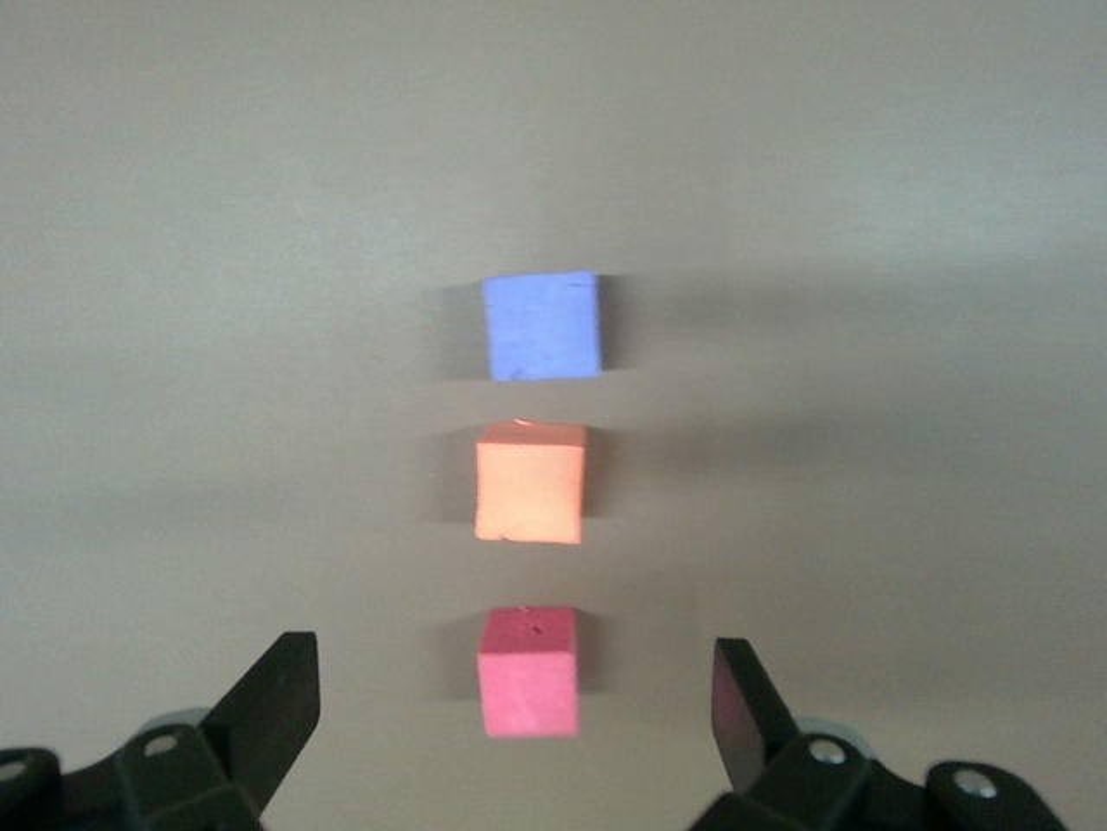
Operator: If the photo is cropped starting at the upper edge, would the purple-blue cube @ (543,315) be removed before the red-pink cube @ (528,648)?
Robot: yes
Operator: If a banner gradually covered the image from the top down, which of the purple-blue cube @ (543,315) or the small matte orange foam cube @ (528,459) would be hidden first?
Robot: the purple-blue cube
